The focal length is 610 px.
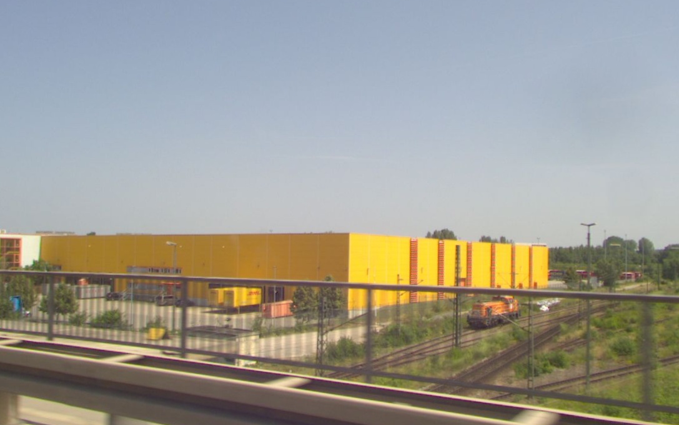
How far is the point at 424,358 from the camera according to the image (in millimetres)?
62186

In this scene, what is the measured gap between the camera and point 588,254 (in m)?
44.5

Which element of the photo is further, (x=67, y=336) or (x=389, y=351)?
(x=389, y=351)

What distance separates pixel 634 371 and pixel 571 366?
564 centimetres

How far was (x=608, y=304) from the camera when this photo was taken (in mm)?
4978

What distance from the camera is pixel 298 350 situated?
64.8 meters

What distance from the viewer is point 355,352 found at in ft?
202

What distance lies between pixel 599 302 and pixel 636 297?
279mm

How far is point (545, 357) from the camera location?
60005mm

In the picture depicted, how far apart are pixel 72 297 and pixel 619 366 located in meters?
62.3

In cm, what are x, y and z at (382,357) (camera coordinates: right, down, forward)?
(434, 1402, 6142)

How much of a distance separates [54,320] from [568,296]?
6805mm

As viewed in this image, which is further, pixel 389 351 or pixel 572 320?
pixel 389 351

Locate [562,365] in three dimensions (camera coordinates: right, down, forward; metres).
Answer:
(21.23, 14.05, 58.50)

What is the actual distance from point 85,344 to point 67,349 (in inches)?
19.2

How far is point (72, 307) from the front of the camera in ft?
27.0

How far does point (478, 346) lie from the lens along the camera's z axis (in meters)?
63.2

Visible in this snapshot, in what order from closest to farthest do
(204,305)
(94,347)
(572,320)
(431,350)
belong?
(572,320)
(204,305)
(94,347)
(431,350)

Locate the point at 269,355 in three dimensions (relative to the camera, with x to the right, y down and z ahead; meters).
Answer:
(-7.07, 13.85, 61.29)

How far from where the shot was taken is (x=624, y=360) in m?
62.9

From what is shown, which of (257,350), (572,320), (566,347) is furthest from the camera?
(566,347)

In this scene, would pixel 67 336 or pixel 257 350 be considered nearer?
pixel 67 336

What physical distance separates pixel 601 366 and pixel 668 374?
9684 mm
